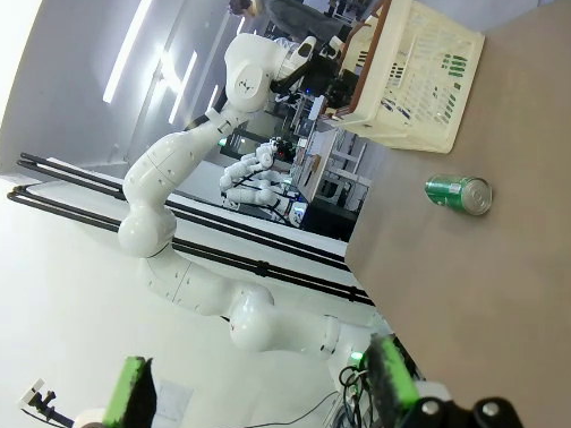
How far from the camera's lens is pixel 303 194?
12.319 feet

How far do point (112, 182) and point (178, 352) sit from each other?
94.5 centimetres

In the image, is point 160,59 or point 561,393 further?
point 160,59

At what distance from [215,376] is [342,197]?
333.6 centimetres

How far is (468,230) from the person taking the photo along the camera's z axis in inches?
22.36

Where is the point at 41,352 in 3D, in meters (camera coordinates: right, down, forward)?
(-1.338, 0.747, 1.864)

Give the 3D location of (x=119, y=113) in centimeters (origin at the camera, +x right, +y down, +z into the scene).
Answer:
(-141.4, -88.1, 324.5)

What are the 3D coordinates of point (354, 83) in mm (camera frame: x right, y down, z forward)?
(154, -292, 872)

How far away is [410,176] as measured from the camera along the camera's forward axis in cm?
85.7

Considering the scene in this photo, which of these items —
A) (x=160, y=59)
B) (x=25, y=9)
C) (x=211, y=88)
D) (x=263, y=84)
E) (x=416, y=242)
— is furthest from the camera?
(x=211, y=88)

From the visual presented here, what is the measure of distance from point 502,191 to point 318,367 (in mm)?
1783

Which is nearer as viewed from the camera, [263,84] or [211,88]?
[263,84]

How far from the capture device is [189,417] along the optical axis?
201.9 cm

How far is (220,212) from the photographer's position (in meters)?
1.748

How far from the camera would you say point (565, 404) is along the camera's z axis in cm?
28.0

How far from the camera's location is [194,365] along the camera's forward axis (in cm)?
196.6

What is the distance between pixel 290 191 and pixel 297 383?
2.118 metres

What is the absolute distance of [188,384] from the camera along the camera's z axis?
1.982m

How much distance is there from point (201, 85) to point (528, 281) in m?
5.203

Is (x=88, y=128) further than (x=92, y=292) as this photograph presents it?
Yes

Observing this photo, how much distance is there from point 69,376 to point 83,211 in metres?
1.044

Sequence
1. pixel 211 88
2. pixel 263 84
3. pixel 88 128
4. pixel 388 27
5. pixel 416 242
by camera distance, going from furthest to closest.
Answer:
1. pixel 211 88
2. pixel 88 128
3. pixel 263 84
4. pixel 416 242
5. pixel 388 27

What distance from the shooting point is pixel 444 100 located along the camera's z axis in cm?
68.5
